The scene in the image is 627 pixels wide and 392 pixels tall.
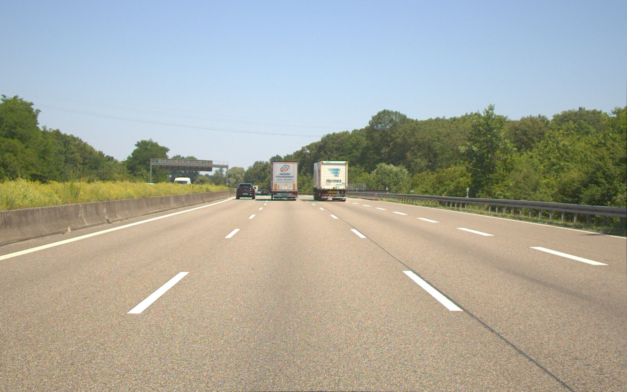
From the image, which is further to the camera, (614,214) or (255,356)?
(614,214)

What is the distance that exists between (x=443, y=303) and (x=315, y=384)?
236 inches

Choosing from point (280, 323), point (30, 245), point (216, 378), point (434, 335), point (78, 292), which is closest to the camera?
point (216, 378)

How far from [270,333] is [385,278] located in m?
6.64

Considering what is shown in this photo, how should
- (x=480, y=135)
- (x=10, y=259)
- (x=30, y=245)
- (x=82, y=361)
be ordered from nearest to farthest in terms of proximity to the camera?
1. (x=82, y=361)
2. (x=10, y=259)
3. (x=30, y=245)
4. (x=480, y=135)

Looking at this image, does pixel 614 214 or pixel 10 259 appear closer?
pixel 10 259

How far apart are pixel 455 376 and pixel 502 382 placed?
39 cm

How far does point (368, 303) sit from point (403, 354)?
4.13 meters

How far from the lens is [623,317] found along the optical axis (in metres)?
12.8

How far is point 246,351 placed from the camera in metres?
10.0

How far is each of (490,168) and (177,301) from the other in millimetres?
63333

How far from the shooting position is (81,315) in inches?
502

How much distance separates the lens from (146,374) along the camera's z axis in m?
8.85

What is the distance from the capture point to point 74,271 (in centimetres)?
1880

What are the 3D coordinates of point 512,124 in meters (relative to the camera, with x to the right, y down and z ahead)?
(13.69, -4.55, 76.27)

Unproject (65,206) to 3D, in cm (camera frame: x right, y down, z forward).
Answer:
(-744, 43, 3391)

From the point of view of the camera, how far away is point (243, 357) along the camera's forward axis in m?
9.88

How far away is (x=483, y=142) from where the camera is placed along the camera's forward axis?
76.3 m

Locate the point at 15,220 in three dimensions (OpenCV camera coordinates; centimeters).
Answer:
(-745, 71, 2814)

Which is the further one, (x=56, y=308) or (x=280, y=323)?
(x=56, y=308)

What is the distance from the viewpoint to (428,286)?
16.3 metres

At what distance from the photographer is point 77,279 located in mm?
17183

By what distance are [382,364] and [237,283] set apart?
24.5ft
